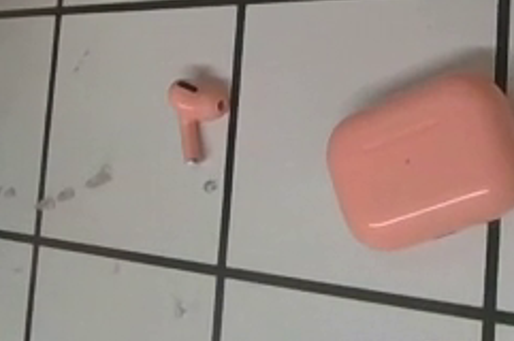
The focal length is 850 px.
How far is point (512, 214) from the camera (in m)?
0.248
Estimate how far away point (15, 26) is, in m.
0.387
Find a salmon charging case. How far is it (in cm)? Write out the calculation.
Location: (429, 163)
Edges: (404, 92), (451, 233)
Size in the image = √((451 - 404)² + (233 - 92)²) = 149 px
Actual size ≈ 4.4 cm
Depth = focal length · actual size / size in the image = 850 · 4.4 / 149 = 25.1 cm
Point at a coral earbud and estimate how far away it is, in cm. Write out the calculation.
Location: (197, 103)
Edges: (198, 84), (198, 160)
Size in the image = 160 - 84 = 76 px
Actual size ≈ 2.9 cm
Depth = focal length · actual size / size in the image = 850 · 2.9 / 76 = 32.4 cm
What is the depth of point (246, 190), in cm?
30.3
